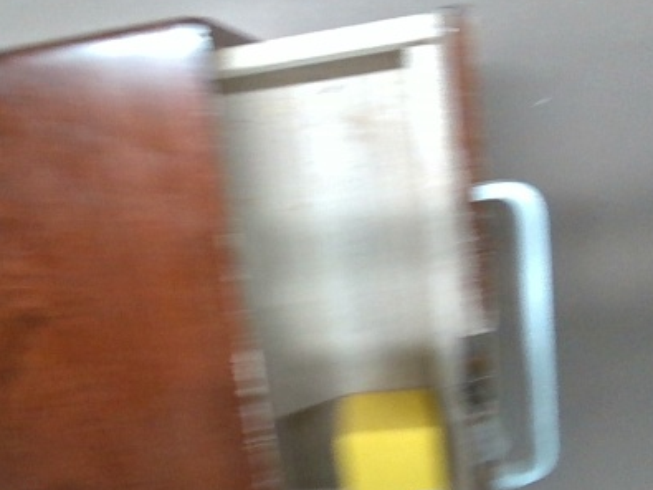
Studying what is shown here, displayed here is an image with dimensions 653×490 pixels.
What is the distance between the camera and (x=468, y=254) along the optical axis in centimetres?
29.0

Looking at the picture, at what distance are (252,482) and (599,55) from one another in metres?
0.347

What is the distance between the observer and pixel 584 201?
1.513 feet

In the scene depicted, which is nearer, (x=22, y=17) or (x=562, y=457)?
(x=22, y=17)

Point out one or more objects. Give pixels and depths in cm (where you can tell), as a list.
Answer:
- drawer (344, 252): 33.4 cm
- yellow block (392, 451): 29.8 cm
- handle (526, 335)

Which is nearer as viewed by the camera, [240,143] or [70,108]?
[70,108]

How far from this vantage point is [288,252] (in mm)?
336

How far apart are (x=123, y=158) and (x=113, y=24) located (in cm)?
23.7

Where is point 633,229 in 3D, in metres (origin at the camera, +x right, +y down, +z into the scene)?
(0.211, -0.010, 0.463)

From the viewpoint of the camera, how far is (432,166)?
0.308 metres

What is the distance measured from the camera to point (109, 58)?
0.840 ft

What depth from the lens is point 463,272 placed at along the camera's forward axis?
0.293 m

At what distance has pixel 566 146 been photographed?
45.4 cm

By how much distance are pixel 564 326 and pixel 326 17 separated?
0.911 feet

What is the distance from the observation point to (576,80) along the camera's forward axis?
44.4cm

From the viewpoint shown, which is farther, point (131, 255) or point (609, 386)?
point (609, 386)

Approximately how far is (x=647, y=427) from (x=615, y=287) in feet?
0.375

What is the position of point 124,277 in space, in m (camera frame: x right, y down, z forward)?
(-0.089, 0.014, 0.276)
